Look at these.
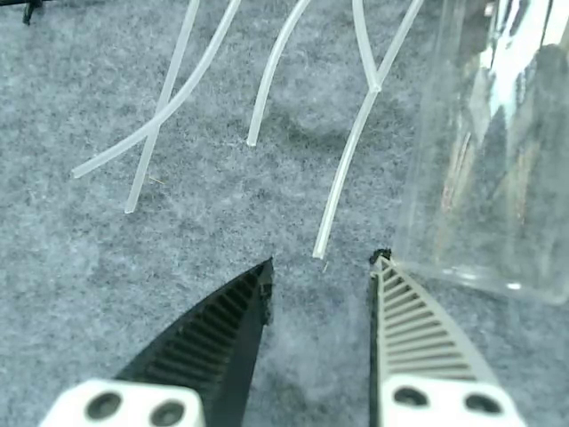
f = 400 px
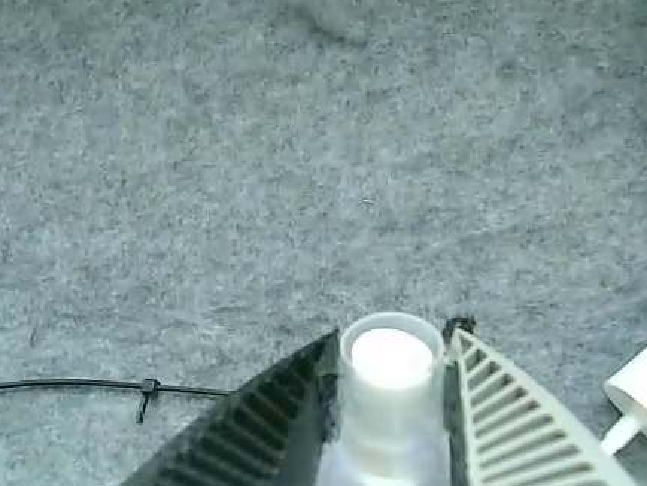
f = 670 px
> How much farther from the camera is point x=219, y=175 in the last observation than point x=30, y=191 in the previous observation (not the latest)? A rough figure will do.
8 cm
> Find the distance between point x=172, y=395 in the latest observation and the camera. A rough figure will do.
about 22 cm
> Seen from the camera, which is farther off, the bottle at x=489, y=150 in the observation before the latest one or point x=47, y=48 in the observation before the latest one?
point x=47, y=48 in the observation before the latest one
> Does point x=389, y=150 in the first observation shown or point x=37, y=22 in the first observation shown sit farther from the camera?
point x=37, y=22 in the first observation shown
